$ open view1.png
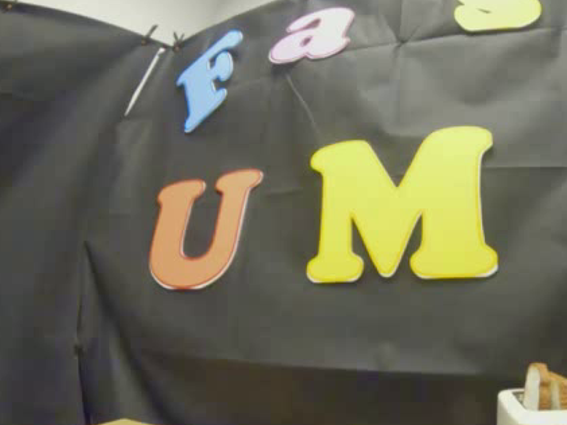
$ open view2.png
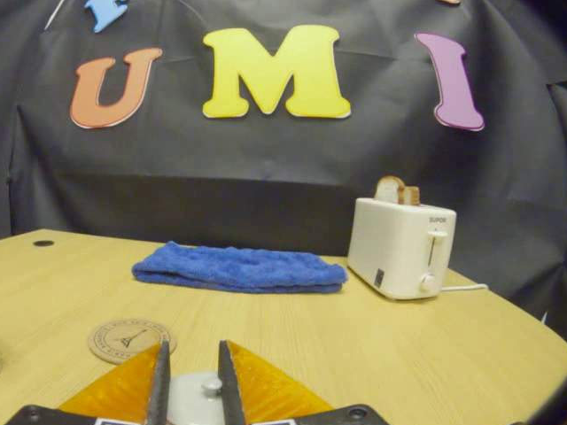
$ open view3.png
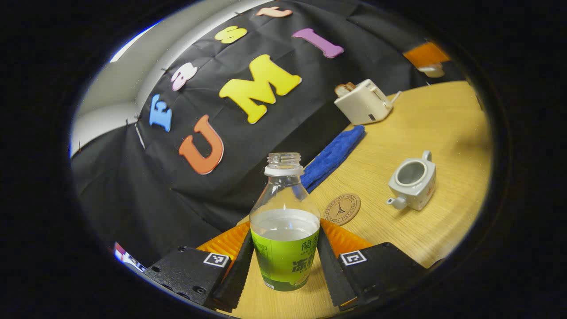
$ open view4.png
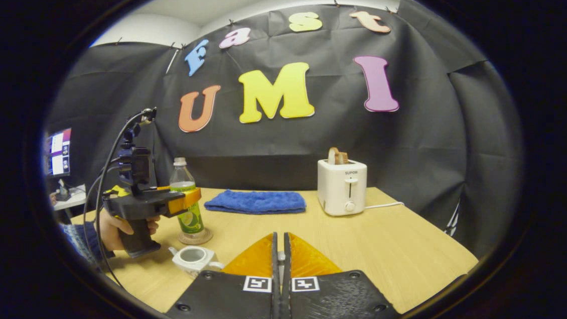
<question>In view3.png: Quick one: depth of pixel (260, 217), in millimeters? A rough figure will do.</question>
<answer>The range from the camera to pixel (260, 217) is 94 mm.</answer>
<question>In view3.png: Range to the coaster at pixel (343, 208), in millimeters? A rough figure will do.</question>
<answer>The distance between the lens and the coaster at pixel (343, 208) is 220 mm.</answer>
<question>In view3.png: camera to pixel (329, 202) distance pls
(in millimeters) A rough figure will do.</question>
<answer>The distance between the lens and pixel (329, 202) is 277 mm.</answer>
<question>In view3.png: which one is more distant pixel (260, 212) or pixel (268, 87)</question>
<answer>For pixel (260, 212) versus pixel (268, 87), the deeper object is pixel (268, 87).</answer>
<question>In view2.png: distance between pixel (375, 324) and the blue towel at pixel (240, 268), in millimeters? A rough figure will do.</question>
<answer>The estimated distance from the blue towel at pixel (240, 268) to pixel (375, 324) is 248 mm.</answer>
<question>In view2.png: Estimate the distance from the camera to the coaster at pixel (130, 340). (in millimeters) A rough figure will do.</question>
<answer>Looking through the camera, the coaster at pixel (130, 340) is about 231 mm away.</answer>
